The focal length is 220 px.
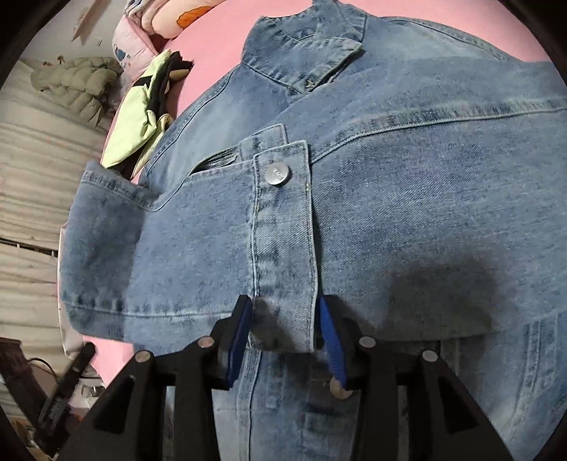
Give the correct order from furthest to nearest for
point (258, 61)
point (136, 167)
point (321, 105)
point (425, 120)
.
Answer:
1. point (136, 167)
2. point (258, 61)
3. point (321, 105)
4. point (425, 120)

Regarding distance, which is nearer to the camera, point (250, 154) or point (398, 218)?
point (398, 218)

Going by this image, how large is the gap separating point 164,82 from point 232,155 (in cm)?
29.4

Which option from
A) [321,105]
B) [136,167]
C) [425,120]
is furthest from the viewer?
[136,167]

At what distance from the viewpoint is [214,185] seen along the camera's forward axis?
0.158 meters

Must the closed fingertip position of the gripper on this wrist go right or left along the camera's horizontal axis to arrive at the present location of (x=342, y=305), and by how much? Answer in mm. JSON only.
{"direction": "right", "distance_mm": 30}

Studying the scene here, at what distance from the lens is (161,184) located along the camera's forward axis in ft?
0.774

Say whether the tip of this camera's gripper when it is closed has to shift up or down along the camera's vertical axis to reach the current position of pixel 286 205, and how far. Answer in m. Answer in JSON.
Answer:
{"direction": "up", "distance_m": 0.060}

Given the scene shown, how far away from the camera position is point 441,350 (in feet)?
0.268

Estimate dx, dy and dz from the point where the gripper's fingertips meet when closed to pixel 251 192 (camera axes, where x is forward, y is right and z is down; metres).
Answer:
(0.011, -0.022, -0.071)

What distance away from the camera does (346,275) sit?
111 millimetres

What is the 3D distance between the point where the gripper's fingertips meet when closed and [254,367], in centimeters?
5.1

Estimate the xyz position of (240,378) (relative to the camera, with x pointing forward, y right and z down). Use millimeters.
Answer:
(134, -32, 98)

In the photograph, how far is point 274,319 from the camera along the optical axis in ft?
0.385

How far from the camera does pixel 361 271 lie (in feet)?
0.355

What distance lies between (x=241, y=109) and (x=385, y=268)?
0.193 meters

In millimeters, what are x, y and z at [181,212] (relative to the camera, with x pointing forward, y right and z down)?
(169, -87, -27)

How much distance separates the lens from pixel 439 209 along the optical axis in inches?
3.59

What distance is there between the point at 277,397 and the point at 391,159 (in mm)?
163

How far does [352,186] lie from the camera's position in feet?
0.378

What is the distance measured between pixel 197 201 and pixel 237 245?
0.059 m

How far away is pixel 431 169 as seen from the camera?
0.310ft

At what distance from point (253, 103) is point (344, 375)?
0.723 ft

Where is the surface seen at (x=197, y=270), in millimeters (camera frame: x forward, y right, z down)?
(151, -64, 19)

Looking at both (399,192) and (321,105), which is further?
(321,105)

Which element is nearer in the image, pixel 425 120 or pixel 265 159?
pixel 425 120

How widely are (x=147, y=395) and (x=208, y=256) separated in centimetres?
10.9
